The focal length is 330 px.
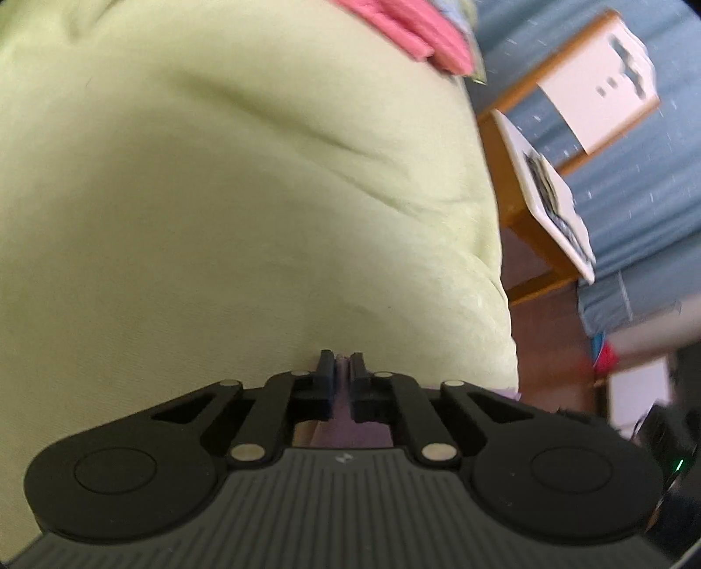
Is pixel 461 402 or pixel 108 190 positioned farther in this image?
pixel 108 190

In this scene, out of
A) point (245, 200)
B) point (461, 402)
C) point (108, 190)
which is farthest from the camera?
point (245, 200)

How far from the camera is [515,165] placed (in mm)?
586

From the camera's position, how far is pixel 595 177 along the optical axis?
1.259 meters

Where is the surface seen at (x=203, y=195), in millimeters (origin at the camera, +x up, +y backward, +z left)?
(43, -136, 64)

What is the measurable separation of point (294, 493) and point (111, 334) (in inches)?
3.63

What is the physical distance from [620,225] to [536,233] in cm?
157.9

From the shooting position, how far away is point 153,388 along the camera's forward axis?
10.3 centimetres

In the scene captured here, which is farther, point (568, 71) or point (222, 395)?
point (568, 71)

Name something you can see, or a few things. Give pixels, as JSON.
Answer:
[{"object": "purple cloth", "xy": [342, 420]}]

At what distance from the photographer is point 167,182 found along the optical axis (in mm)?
127

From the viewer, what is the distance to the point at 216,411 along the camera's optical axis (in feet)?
0.250

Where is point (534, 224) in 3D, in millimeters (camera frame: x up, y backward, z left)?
(132, -581, -386)

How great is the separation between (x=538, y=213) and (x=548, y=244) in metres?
0.139

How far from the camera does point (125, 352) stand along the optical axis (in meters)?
0.100

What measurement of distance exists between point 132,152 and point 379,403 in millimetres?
152

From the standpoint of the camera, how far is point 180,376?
0.364ft

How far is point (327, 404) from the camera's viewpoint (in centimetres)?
9.9
